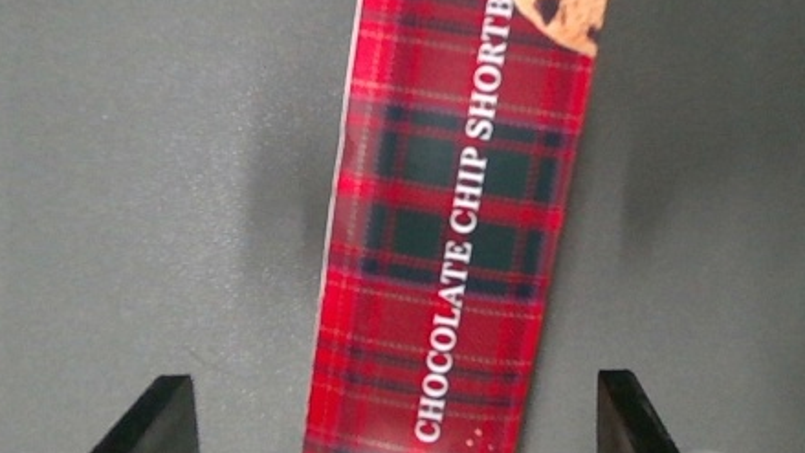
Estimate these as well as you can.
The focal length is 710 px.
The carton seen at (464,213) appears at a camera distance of 5 inches.
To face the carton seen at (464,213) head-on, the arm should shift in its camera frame up.
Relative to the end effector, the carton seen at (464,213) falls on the right.
